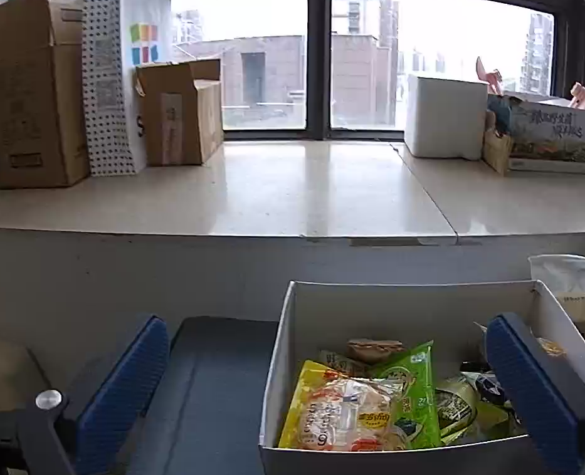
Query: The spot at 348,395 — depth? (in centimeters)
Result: It's 29.8cm away.
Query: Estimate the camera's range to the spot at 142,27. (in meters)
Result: The depth is 0.704m.
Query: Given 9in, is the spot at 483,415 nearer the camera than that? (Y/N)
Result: N
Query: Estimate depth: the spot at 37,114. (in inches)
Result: 23.9in from the camera.
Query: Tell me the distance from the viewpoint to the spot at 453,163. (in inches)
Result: Roughly 30.2in.
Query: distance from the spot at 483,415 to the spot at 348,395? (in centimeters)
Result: 14.3cm
